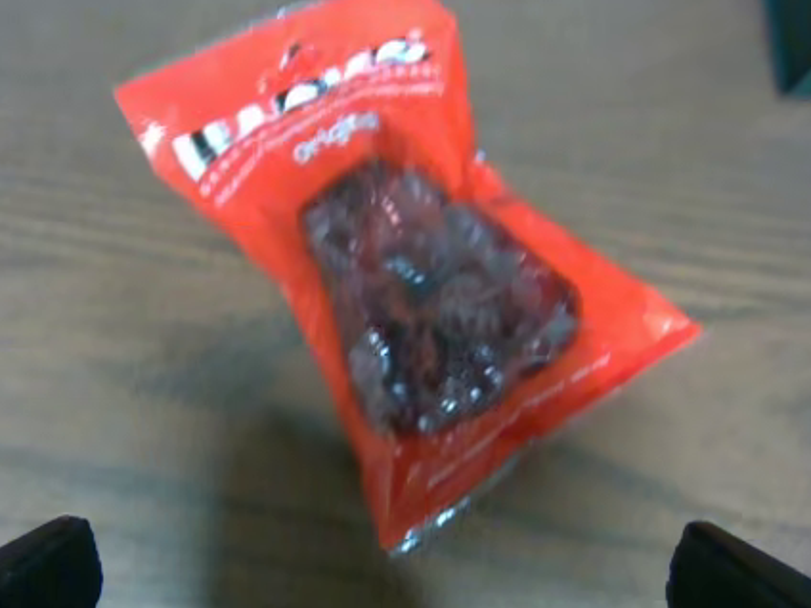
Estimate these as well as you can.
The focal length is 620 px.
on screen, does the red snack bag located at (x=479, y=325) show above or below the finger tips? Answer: above
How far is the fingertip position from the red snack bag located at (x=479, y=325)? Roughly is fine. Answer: about 9cm
